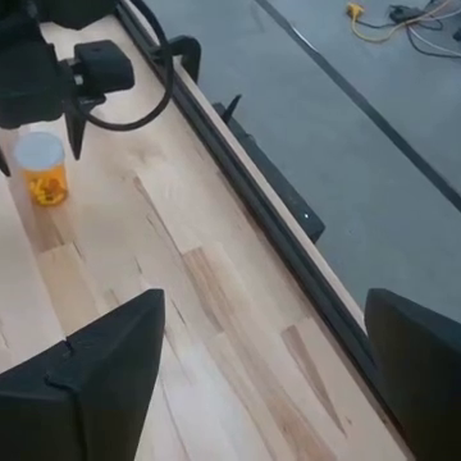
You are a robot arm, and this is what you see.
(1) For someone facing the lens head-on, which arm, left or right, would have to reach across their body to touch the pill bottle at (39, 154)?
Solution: left
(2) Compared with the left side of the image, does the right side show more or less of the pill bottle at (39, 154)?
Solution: less
